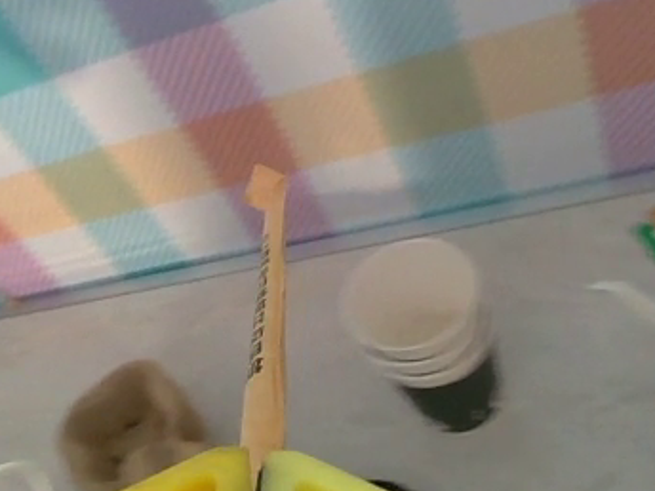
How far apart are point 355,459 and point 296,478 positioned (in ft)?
1.738

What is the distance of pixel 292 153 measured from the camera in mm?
706

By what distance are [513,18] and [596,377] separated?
10.95 inches

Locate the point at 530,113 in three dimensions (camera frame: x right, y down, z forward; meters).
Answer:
(0.172, -0.114, 0.659)

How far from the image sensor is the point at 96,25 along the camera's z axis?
0.609 metres

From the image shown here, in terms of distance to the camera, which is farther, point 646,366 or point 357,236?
point 357,236

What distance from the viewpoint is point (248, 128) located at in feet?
2.252

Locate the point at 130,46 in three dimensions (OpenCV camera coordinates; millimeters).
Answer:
(-170, -171, 623)

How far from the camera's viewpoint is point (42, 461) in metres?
0.703

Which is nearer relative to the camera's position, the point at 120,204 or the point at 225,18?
the point at 225,18

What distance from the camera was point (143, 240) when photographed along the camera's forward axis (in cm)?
81.2

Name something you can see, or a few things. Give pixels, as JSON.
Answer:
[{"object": "thin wooden stick", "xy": [261, 322]}]

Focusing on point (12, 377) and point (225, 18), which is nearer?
point (225, 18)

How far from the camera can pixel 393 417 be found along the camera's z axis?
1.988 ft

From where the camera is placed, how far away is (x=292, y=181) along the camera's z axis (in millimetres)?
734

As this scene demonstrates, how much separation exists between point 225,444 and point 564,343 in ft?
0.945

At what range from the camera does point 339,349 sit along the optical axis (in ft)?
2.191
